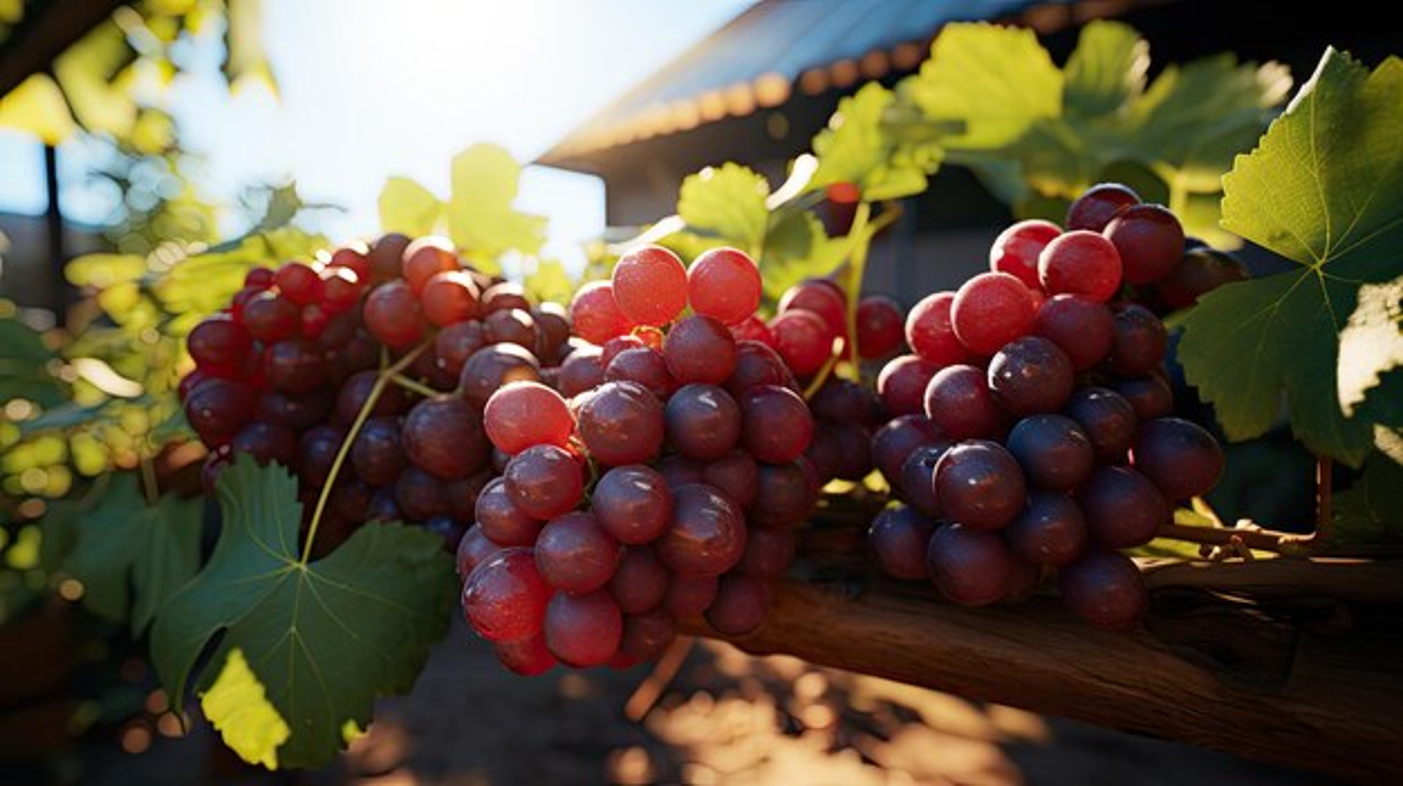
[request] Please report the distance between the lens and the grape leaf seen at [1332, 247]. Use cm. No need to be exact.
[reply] 22
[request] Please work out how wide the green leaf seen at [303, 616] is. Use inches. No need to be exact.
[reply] 3
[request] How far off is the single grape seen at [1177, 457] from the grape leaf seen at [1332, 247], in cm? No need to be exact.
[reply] 6
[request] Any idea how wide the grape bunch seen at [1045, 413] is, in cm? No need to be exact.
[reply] 8
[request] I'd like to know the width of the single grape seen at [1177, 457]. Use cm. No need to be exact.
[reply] 2
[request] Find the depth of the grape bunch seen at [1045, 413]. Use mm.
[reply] 225
